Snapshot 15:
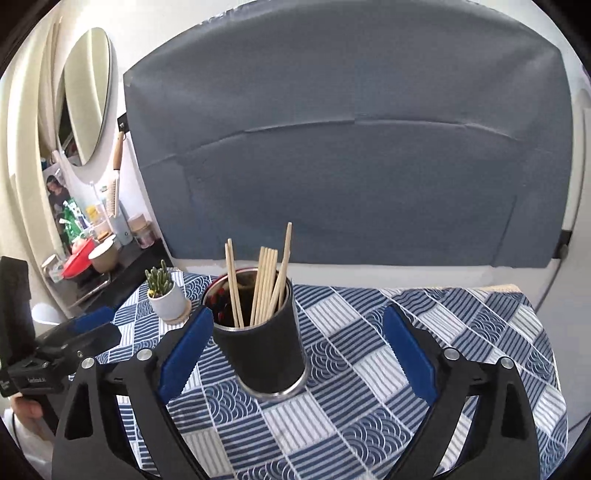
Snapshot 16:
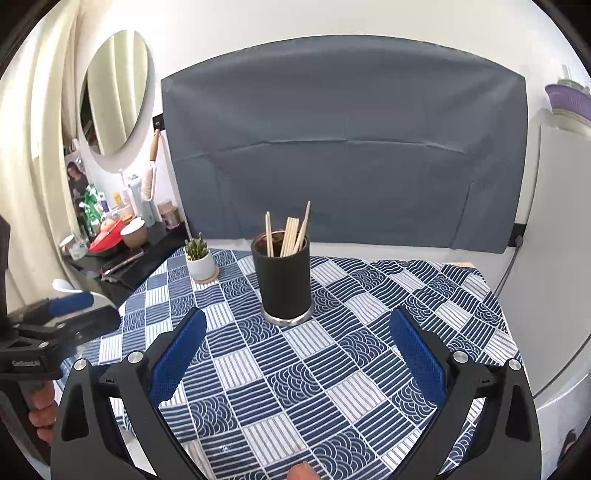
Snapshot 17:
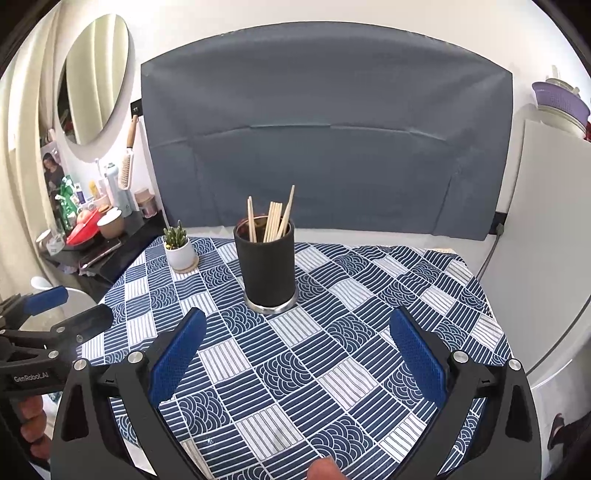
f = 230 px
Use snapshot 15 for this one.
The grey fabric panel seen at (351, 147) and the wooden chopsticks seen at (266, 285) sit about 27.9 cm from each other.
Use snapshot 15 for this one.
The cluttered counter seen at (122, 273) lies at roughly 49.9 cm from the camera.
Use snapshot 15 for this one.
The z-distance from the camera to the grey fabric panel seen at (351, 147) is 37.0 cm.
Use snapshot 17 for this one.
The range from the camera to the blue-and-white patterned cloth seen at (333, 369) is 32.8 cm.
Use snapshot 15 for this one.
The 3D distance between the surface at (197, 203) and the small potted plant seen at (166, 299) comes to 25.3 cm.
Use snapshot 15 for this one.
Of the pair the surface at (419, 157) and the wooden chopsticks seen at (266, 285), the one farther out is the surface at (419, 157).
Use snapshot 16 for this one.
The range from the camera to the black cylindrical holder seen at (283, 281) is 39.3 cm.
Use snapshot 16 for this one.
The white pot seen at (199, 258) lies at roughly 56.1 cm from the camera.
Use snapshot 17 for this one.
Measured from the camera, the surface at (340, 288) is 48.0 cm away.
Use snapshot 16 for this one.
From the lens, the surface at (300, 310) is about 44.3 cm away.
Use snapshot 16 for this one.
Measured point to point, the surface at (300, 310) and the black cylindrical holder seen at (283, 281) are 8.9 cm apart.
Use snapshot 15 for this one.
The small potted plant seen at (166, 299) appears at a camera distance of 38.7 cm.
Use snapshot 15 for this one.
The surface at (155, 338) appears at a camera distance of 37.7 cm.
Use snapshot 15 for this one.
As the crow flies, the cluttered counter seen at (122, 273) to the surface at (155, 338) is 25.7 cm.
